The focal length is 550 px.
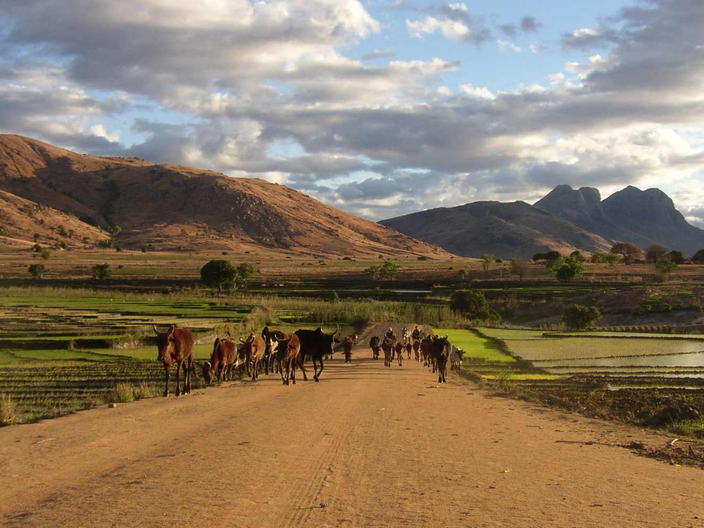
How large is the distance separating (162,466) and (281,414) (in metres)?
4.30

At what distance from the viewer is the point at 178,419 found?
465 inches

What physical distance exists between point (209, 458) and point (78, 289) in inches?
2959

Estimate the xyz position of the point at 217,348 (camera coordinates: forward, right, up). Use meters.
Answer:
(18.74, -4.53, -2.86)

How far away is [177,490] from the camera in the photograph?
667 centimetres

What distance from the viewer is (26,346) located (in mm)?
31500

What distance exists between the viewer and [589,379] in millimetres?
23407

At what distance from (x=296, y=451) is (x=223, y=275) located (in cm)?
6976

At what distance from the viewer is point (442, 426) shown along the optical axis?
11.3m

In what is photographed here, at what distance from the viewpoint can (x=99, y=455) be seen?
864 centimetres

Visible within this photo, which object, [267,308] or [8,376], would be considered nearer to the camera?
[8,376]

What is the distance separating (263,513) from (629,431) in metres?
9.05

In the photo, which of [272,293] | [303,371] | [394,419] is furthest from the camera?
[272,293]

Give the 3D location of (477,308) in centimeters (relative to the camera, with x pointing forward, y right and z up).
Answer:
(6077, 1395, -497)

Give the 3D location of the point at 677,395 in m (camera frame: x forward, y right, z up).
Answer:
(17.59, 10.54, -4.25)

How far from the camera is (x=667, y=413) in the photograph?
12.9 metres

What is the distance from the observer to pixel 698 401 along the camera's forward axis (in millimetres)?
14365

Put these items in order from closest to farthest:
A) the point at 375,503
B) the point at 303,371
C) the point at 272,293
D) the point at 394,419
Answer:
the point at 375,503 → the point at 394,419 → the point at 303,371 → the point at 272,293

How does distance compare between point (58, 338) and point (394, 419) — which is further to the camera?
point (58, 338)

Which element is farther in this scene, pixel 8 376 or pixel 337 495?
pixel 8 376

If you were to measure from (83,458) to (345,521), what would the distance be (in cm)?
490

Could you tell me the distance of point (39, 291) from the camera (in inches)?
2771

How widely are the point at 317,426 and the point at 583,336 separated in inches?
1617
